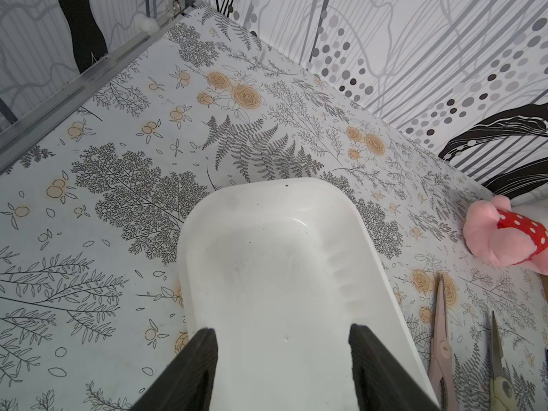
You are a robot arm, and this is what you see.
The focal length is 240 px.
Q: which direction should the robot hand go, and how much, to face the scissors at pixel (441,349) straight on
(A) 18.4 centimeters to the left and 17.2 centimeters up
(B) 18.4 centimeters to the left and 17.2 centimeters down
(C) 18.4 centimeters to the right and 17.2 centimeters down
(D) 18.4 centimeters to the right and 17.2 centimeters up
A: (C) 18.4 centimeters to the right and 17.2 centimeters down
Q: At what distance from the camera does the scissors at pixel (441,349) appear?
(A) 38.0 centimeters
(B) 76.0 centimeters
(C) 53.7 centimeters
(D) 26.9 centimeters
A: (D) 26.9 centimeters
